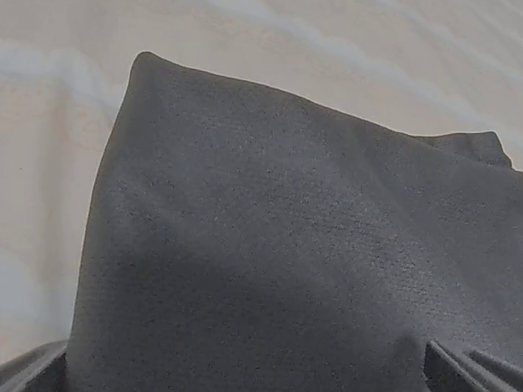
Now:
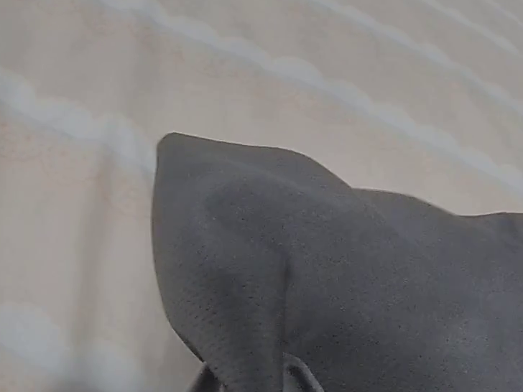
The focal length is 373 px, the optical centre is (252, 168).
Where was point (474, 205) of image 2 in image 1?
[430, 128]
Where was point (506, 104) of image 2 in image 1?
[451, 42]
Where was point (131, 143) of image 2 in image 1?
[86, 77]
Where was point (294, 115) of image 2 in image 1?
[248, 47]
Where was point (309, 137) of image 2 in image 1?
[265, 67]
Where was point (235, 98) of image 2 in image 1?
[189, 32]
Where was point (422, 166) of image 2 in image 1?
[375, 95]
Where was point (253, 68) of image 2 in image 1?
[204, 5]
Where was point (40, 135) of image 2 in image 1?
out of view
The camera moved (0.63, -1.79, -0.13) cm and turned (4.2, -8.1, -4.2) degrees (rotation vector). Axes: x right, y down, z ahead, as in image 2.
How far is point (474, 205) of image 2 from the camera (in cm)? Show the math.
Match in image 1: (430, 128)
Lens distortion: too large to triangulate
Depth ≈ 17.2 cm
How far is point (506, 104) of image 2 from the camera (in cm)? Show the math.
Match in image 1: (451, 42)
Lens distortion: too large to triangulate
Depth ≈ 22.8 cm
